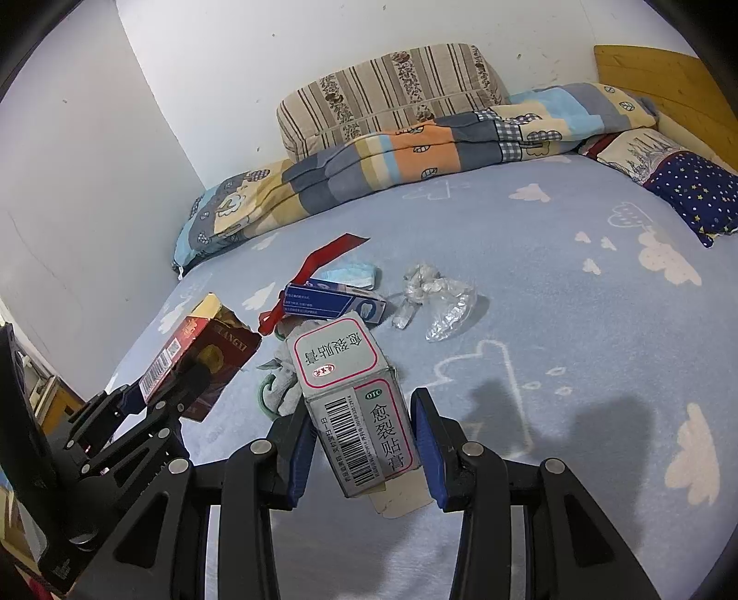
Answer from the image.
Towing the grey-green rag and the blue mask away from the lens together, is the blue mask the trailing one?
No.
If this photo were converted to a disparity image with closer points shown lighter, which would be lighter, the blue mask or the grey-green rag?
The grey-green rag.
